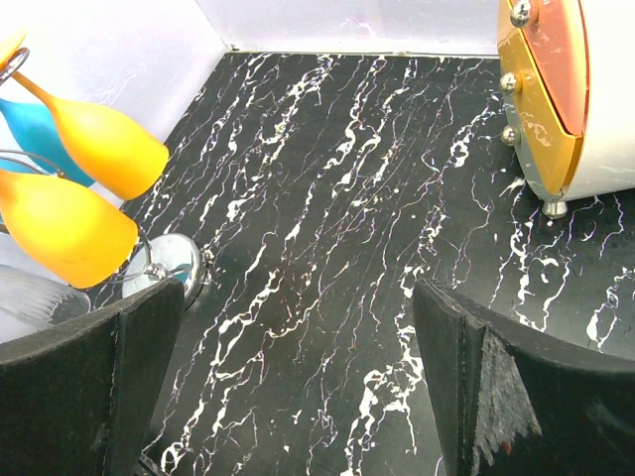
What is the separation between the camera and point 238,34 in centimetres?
81.8

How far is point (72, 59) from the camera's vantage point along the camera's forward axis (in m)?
0.635

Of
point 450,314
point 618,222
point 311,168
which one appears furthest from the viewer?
point 311,168

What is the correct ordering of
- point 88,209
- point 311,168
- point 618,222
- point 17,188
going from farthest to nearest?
1. point 311,168
2. point 618,222
3. point 88,209
4. point 17,188

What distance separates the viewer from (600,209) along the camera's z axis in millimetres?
426

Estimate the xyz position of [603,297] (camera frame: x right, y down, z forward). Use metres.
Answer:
(0.286, 0.056, 0.387)

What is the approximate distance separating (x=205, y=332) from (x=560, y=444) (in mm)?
520

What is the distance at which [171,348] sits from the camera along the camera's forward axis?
136 millimetres

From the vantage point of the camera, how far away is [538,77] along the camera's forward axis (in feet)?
1.075

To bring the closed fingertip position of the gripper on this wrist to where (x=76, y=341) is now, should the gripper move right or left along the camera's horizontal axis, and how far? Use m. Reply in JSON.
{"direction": "left", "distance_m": 0.044}

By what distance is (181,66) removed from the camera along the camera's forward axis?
0.801 m

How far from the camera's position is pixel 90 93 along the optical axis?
2.199ft

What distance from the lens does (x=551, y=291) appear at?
407mm

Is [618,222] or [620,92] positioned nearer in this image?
[620,92]

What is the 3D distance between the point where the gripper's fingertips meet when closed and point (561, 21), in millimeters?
279

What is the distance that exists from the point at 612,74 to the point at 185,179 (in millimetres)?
623

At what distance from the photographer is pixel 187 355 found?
0.532 meters

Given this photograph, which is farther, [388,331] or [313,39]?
[313,39]

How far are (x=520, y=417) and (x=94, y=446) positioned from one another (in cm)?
9.1

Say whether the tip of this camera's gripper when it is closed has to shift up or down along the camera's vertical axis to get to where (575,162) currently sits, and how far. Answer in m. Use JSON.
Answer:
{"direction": "up", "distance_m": 0.080}

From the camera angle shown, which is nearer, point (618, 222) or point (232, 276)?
point (618, 222)

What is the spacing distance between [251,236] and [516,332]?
0.517 metres

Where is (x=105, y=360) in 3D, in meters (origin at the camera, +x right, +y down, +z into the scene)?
(-0.050, 0.028, 0.091)

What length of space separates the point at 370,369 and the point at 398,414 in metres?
0.054

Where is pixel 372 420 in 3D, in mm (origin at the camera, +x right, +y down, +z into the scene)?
(58, 190, 412)

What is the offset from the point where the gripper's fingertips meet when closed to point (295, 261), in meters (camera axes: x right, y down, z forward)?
(-0.024, 0.010, 0.390)

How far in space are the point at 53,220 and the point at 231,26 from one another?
2.148 feet
